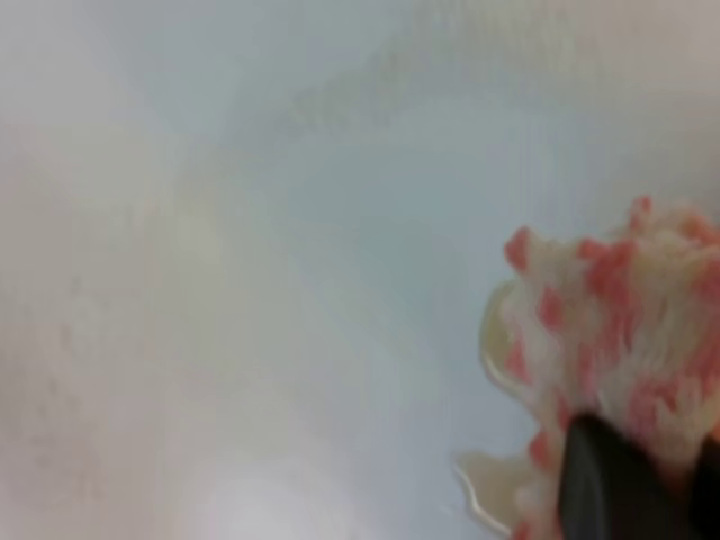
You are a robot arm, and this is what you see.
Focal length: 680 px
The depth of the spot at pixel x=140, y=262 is 0.196 m.
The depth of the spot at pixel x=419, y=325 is 0.161 m.
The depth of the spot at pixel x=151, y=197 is 0.194 m.
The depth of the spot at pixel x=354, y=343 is 0.168 m.
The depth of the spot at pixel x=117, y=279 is 0.200 m.
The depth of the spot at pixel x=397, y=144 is 0.163 m.
